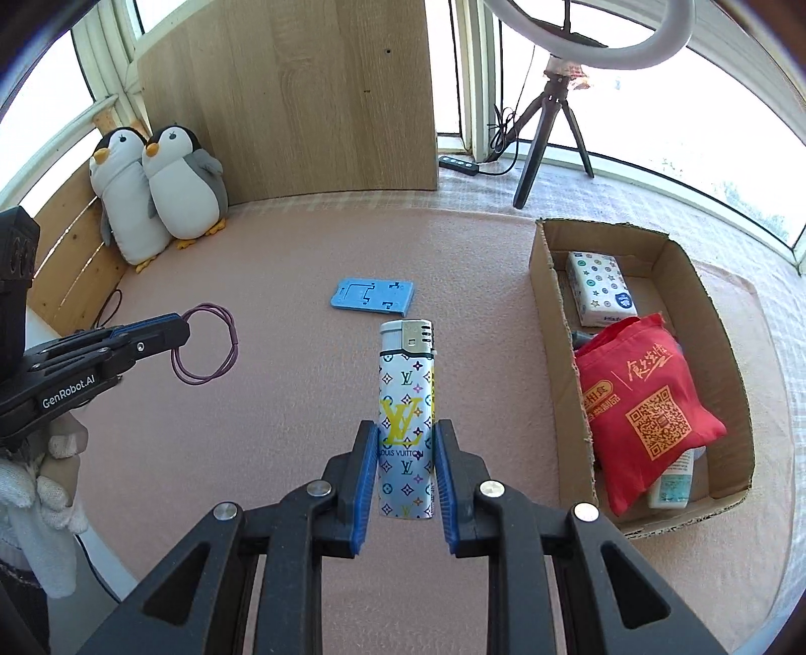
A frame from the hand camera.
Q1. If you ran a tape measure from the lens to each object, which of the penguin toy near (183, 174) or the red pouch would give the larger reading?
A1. The penguin toy

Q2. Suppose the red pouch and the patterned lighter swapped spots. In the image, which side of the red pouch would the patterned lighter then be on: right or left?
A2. Right

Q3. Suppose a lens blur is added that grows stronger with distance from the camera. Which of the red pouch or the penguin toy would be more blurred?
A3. The penguin toy

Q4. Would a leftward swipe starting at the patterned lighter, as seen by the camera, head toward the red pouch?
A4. No

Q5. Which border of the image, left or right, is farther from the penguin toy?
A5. Right

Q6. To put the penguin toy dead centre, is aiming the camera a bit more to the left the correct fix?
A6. Yes

